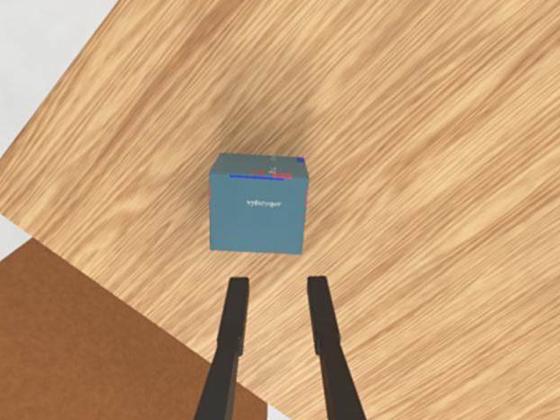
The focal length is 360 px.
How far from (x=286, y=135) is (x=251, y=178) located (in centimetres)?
5.9

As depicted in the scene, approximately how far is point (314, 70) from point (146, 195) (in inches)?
6.22

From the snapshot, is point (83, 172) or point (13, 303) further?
point (13, 303)

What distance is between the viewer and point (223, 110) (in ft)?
0.855

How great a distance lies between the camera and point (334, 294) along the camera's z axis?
324 millimetres

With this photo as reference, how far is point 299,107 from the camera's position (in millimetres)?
260

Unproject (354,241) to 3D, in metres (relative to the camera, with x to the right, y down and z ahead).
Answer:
(0.062, 0.026, 0.303)

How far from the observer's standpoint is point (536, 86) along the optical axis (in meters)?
0.256

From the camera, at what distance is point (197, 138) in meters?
0.268

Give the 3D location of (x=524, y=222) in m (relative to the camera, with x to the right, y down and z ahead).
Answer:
(0.201, 0.010, 0.298)

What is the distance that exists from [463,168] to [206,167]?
19.8 cm

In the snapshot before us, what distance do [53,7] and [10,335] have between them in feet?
3.001

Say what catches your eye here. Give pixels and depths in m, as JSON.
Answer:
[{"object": "box", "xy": [257, 203], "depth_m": 0.233}]

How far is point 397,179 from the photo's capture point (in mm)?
282

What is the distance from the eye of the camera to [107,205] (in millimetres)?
288

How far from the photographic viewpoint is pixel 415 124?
266mm

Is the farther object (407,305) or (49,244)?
(407,305)
